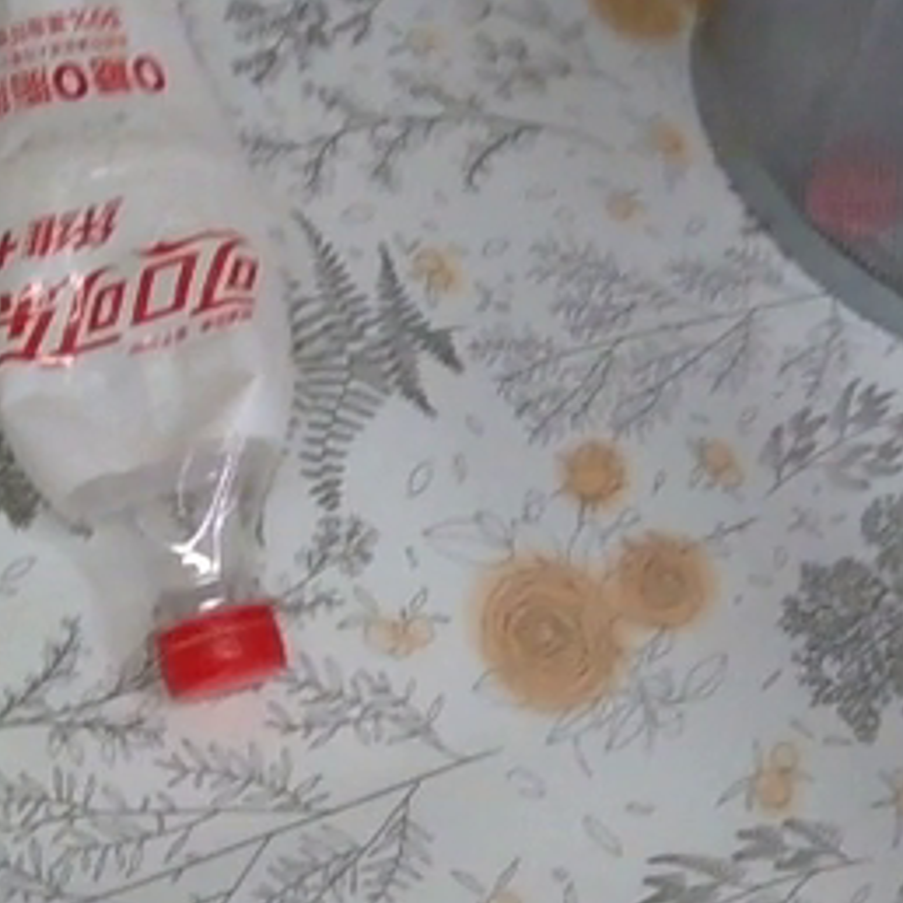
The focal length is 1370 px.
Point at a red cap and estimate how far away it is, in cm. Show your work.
Position in the image: (225, 649)
Edge pixels: (158, 667), (280, 636)
Span in the image = √((280 − 158)² + (667 − 636)²) = 126 px
Real span ≈ 2.9 cm
Distance from the camera = focal length × real span ÷ span in the image = 1370 × 2.9 ÷ 126 = 31.5 cm
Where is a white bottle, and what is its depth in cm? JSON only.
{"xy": [117, 222], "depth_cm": 33.5}
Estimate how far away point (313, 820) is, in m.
0.333
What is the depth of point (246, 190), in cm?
35.2
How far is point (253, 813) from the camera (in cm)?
32.8
